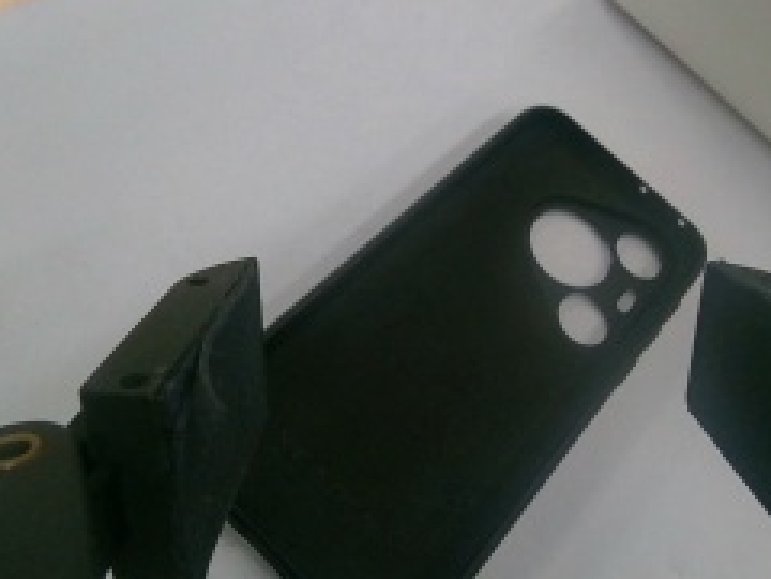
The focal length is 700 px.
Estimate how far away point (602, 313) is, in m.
0.220
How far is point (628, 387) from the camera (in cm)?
21.2
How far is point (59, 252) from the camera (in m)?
0.179
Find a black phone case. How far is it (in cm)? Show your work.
Location: (438, 394)
Edges: (325, 280), (560, 458)
Size in the image = sqrt((560 - 325)^2 + (458 - 280)^2) = 295 px
Physical size: about 8.2 cm
Depth = focal length * physical size / size in the image = 700 * 8.2 / 295 = 19.5 cm
